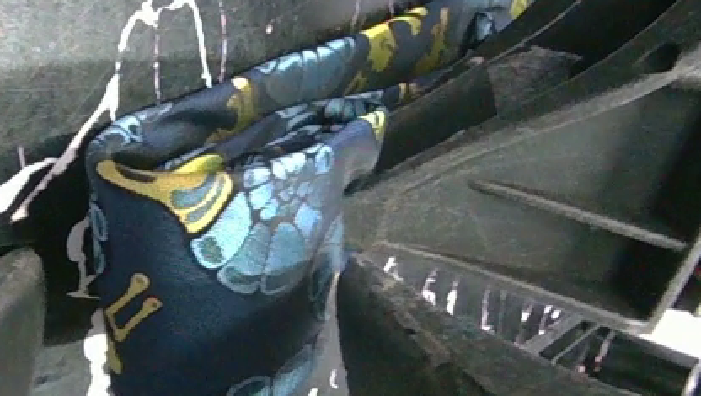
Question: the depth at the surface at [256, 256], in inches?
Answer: about 5.1in

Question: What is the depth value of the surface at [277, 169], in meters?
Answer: about 0.130m

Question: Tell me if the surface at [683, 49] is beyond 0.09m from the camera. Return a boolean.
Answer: true

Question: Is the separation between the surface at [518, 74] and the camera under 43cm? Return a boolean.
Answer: true

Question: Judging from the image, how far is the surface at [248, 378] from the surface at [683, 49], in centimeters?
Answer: about 11.2cm

